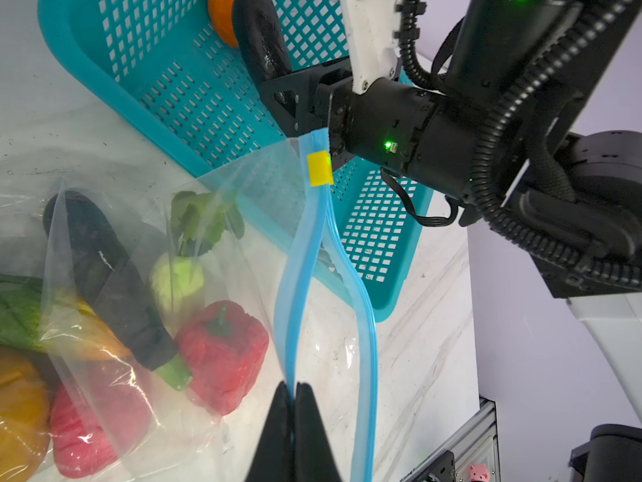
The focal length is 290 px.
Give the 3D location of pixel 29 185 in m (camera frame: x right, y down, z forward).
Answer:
(-0.225, -0.040, 0.202)

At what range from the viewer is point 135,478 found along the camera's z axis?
0.745ft

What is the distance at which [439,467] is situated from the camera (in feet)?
1.808

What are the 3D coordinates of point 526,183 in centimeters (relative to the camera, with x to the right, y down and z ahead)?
(10.6, -2.8, 16.1)

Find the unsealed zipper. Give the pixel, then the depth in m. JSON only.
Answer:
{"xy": [298, 296], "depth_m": 0.095}

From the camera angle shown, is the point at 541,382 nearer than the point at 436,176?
No

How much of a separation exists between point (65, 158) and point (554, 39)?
0.325 metres

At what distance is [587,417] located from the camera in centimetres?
61.6

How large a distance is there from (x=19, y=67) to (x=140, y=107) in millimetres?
135

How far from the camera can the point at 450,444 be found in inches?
23.50

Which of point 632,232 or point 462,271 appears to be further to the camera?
point 462,271

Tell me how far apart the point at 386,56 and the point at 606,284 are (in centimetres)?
18.0

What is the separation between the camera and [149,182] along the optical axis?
257 mm

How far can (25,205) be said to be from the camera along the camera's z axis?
20.0 centimetres

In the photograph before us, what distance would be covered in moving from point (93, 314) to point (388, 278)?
0.906 feet

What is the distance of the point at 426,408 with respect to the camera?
54.5cm

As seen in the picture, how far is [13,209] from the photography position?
0.639 ft

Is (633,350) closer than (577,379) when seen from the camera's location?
Yes
